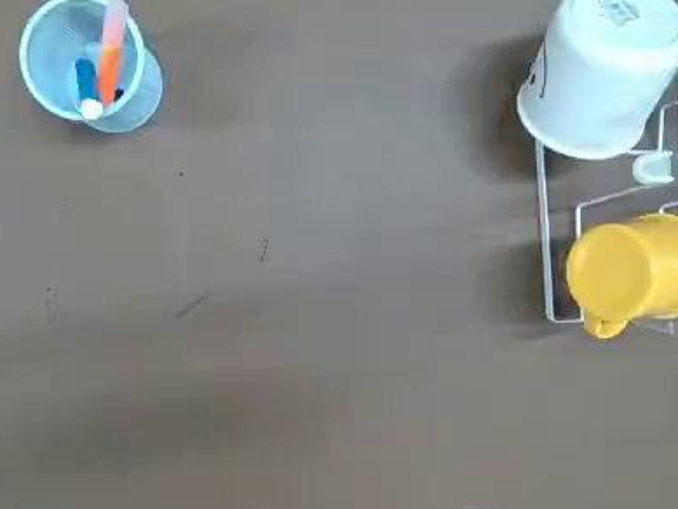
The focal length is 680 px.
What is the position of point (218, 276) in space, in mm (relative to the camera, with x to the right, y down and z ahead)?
(-106, 19, 591)

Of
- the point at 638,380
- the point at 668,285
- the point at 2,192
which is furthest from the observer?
the point at 638,380

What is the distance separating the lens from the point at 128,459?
23.44 inches

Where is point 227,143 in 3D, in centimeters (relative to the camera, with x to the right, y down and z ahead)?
(-9.7, -9.6, 58.5)

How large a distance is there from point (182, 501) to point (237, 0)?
0.45m

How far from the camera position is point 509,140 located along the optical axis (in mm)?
597

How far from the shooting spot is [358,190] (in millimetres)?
593

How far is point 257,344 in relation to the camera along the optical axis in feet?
1.95

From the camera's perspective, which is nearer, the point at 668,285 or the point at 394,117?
the point at 668,285

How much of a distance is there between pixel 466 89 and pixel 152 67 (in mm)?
264

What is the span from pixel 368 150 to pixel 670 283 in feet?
0.85

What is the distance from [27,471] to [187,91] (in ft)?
1.22

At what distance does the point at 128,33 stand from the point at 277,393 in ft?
1.05

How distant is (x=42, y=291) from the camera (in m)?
0.58

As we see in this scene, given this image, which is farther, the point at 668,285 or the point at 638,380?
the point at 638,380

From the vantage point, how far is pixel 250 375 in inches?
23.50

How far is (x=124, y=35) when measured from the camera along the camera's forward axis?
48.5 centimetres

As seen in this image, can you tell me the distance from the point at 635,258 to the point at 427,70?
0.24 meters

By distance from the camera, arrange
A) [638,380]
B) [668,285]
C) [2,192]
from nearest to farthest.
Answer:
[668,285] → [2,192] → [638,380]

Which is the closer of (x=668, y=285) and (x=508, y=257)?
(x=668, y=285)

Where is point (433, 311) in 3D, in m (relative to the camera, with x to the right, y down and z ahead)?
(0.082, 0.050, 0.602)

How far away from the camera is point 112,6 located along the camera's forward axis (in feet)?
1.52

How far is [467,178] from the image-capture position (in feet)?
1.96
